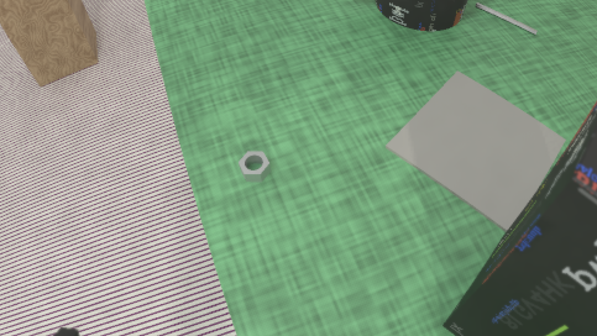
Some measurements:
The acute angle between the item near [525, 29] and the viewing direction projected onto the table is 50°.
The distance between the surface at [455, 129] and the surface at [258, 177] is 15.3 centimetres.
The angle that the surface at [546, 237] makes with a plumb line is 0°.
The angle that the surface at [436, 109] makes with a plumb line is 90°.
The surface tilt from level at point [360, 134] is 0°.
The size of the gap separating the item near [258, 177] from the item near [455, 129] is 8.5 centimetres.
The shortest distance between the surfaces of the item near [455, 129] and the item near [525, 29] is 10.7 centimetres.
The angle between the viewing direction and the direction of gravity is 34°.
